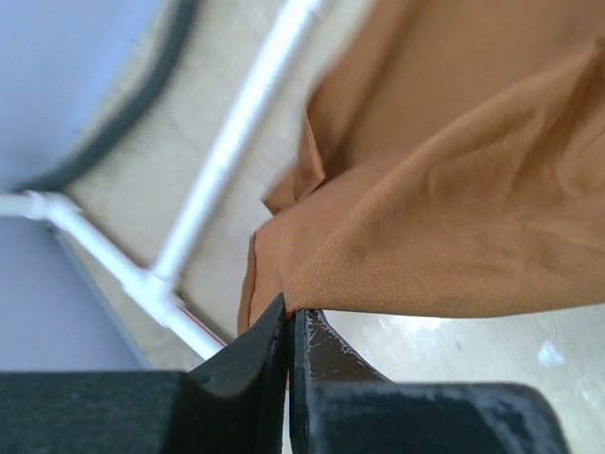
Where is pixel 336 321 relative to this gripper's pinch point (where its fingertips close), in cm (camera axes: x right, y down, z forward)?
(3.3, 6.1, 22.9)

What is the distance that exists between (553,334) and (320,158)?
231mm

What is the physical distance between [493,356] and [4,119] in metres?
0.577

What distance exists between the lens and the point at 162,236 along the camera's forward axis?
0.466 meters

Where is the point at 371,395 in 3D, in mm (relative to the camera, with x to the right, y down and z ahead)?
(6, 14, 33)

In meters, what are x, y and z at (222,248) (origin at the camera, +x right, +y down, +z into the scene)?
(-0.084, 0.023, 0.431)

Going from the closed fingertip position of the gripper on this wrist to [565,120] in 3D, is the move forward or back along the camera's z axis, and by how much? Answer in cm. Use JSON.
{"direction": "forward", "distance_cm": 11.4}

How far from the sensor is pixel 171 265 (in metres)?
0.429

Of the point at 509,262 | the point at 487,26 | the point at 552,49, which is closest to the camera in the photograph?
the point at 509,262

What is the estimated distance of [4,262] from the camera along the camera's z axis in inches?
20.27

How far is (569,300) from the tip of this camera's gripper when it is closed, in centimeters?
21.4

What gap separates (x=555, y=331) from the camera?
0.989 ft

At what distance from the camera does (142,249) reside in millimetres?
479

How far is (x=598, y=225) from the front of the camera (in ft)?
0.835

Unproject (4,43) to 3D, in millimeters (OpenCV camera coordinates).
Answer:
(-307, -188, 428)

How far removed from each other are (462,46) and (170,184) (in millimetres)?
324

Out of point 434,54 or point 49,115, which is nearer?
point 434,54

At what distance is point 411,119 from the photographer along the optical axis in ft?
1.126

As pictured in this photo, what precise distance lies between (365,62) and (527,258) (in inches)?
8.08

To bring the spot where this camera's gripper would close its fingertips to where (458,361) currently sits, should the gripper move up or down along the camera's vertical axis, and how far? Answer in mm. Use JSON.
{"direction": "down", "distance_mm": 86}

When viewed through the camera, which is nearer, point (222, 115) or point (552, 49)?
point (552, 49)

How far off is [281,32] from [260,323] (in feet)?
1.096

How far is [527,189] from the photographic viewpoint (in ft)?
0.885

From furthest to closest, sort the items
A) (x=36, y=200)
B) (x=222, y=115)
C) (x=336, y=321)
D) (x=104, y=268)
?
1. (x=104, y=268)
2. (x=36, y=200)
3. (x=222, y=115)
4. (x=336, y=321)

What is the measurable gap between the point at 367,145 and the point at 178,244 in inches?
8.56

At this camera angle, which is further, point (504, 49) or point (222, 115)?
point (222, 115)

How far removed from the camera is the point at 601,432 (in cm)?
28.9
